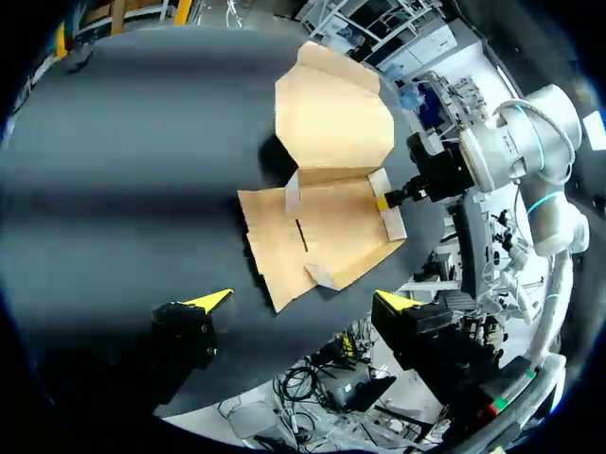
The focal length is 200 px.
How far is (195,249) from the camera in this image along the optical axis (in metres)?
0.186

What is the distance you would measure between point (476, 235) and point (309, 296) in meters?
1.522

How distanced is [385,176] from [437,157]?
12.0 centimetres

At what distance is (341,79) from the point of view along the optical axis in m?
0.227

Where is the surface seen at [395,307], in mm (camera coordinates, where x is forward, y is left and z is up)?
(86, -45, -43)

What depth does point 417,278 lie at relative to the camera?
5.350ft

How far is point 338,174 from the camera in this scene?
289 mm

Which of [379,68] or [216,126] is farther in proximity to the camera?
[379,68]

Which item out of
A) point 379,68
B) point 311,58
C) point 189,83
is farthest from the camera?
point 379,68

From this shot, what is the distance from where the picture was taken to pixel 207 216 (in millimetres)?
201

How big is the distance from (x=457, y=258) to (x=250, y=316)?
377.4 cm

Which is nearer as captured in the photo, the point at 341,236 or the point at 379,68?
the point at 341,236

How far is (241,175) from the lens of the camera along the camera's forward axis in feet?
0.764

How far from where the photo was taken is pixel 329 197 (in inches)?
11.81

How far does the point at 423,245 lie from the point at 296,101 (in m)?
0.463

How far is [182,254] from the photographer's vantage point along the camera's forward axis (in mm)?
177

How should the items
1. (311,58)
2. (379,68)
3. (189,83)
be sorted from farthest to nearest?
1. (379,68)
2. (189,83)
3. (311,58)

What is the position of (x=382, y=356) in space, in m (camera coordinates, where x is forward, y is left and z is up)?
(1.365, -0.676, -1.177)

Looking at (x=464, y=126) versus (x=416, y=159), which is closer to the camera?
(x=416, y=159)

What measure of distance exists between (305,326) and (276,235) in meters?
0.125

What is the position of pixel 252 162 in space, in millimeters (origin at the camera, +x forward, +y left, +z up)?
(244, 68, 77)

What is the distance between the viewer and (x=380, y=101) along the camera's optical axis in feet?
0.960

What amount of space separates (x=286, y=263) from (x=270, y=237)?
1.46 inches
